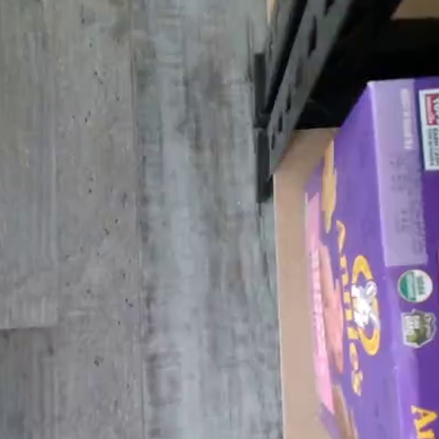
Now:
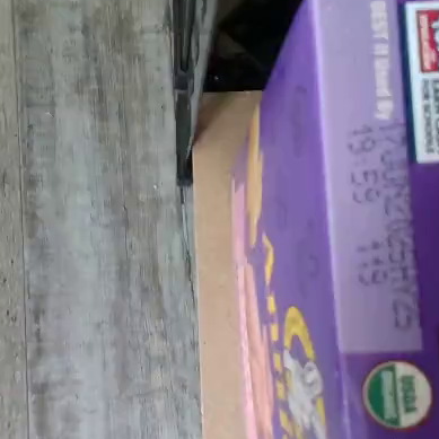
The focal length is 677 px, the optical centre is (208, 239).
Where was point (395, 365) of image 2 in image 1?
[414, 271]
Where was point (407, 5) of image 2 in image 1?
[420, 91]
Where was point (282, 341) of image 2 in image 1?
[351, 281]
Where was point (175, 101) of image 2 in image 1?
[255, 136]
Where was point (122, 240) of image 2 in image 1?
[213, 245]
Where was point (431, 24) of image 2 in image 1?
[432, 101]
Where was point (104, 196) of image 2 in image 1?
[199, 211]
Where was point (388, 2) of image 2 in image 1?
[410, 90]
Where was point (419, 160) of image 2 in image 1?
[426, 169]
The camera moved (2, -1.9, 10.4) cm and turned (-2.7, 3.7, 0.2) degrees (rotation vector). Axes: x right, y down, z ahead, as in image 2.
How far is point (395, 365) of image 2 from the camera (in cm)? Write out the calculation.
Same point in image 1: (414, 271)
Lens distortion: small
With the camera's turn undone = (414, 271) rotated by (2.7, -3.7, -0.2) degrees = (367, 238)
Disparity in y = 238 - 365 = -127 px
Pixels from centre = 238 - 239 = -1 px
Depth = (focal length * move down - pixels from centre * move ahead) / disparity = (677 * (-1.9) - (-1) * 10.4) / (-127) = (-1286.3 - (-10.4)) / (-127) = -1275.9 / (-127) = 10.0 cm
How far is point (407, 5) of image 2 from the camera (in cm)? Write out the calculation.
Same point in image 1: (420, 91)
Lens distortion: small
With the camera's turn undone = (420, 91) rotated by (2.7, -3.7, -0.2) degrees = (374, 60)
Disparity in y = 60 - 5 = 55 px
Pixels from centre = 60 - 239 = -179 px
Depth = (focal length * move down - pixels from centre * move ahead) / disparity = (677 * (-1.9) - (-179) * 10.4) / 55 = (-1286.3 - (-1861.6)) / 55 = 575.3 / 55 = 10.5 cm
